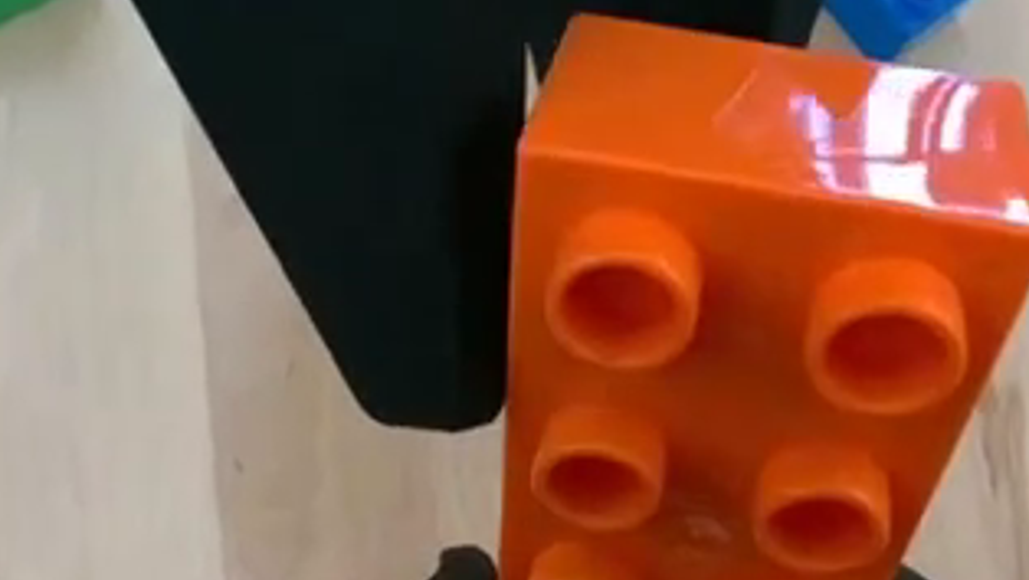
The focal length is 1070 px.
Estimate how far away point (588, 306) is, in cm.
6.3
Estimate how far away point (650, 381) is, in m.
0.068
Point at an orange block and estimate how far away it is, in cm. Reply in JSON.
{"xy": [784, 224], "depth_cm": 6.0}
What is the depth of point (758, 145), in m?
0.061
